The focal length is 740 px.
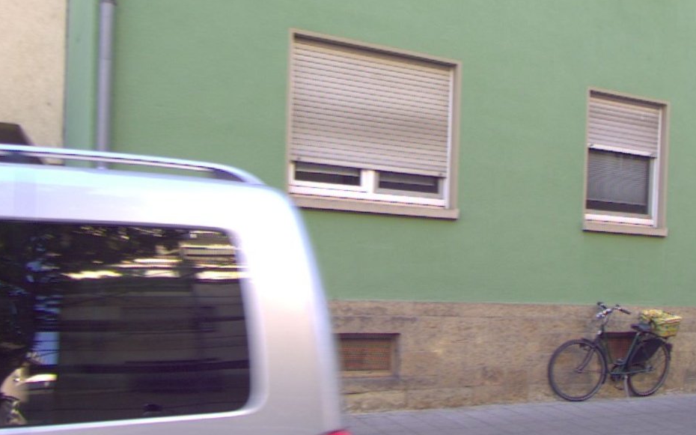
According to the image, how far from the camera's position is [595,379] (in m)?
8.22

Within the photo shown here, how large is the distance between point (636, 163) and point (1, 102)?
7.79 meters

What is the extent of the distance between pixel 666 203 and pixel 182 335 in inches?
337

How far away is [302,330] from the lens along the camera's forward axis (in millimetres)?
2178

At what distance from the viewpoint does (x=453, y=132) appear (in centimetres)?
807

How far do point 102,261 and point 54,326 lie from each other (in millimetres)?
208

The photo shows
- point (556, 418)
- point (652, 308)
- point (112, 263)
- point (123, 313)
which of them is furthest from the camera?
point (652, 308)

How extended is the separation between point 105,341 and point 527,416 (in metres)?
6.18

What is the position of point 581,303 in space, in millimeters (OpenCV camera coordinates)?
(2814, 994, 8700)

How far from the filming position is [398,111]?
7.87 m

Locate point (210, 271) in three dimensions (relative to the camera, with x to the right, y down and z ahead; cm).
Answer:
(-42, 16, 226)

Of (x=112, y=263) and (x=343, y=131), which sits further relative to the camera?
(x=343, y=131)

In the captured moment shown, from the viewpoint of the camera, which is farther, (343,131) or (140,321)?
(343,131)

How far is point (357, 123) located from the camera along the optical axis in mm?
7651

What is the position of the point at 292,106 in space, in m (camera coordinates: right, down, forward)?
(-0.54, -1.03, 7.37)

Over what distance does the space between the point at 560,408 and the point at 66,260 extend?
679cm

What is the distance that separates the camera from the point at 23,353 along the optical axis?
1973 mm

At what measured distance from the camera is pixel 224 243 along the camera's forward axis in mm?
2206

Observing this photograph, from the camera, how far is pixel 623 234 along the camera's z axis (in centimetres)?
903

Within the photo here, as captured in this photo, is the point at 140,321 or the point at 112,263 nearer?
the point at 140,321

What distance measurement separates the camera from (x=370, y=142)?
7.73 meters

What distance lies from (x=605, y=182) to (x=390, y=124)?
3.10 meters

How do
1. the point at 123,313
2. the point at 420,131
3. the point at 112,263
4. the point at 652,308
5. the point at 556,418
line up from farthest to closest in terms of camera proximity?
the point at 652,308
the point at 420,131
the point at 556,418
the point at 112,263
the point at 123,313
